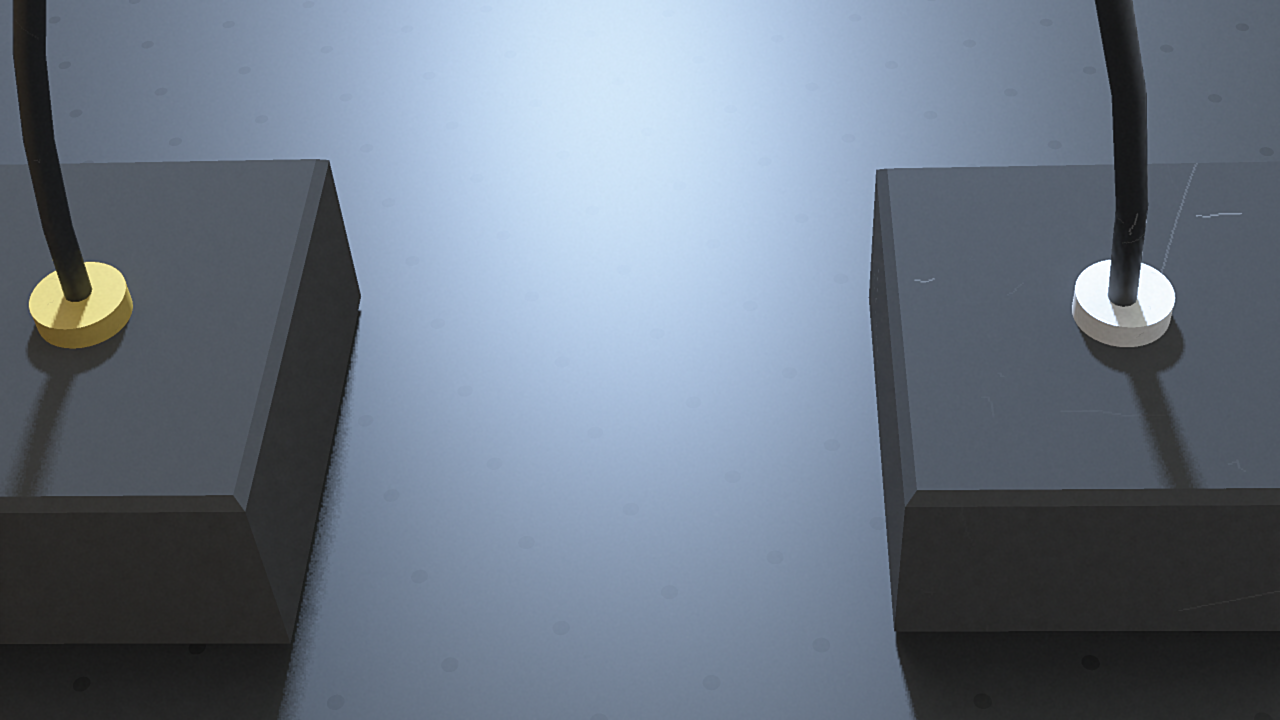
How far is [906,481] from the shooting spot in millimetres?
298

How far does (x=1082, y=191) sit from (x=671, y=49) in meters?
0.138

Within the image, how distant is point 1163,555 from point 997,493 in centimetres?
3.3

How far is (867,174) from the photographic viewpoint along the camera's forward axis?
1.346 feet

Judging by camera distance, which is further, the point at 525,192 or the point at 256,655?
the point at 525,192

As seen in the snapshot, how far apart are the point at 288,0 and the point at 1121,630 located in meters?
0.276

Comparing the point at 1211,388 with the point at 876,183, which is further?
the point at 876,183

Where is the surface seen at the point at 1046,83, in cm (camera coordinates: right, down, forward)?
(9.9, -6.7, 43.0)

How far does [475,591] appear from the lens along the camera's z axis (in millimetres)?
334

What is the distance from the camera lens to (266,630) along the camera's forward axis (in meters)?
0.323

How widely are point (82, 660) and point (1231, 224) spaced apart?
0.754 ft

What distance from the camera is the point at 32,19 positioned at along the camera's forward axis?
285mm

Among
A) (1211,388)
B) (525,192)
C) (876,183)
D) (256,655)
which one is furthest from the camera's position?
(525,192)

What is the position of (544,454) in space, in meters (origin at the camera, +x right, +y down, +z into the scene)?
(-0.019, 0.019, 0.357)

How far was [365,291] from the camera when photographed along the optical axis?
392mm

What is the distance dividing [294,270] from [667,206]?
0.335 ft

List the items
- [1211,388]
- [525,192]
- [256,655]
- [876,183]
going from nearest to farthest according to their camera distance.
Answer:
[1211,388] < [256,655] < [876,183] < [525,192]

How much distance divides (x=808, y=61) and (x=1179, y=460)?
0.178 m

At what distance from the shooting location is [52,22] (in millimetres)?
469

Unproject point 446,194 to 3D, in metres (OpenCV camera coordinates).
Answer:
(-0.045, -0.039, 0.413)

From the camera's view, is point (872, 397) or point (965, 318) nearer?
point (965, 318)

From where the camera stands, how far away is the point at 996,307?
32.3 centimetres

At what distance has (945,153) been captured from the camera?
1.358ft
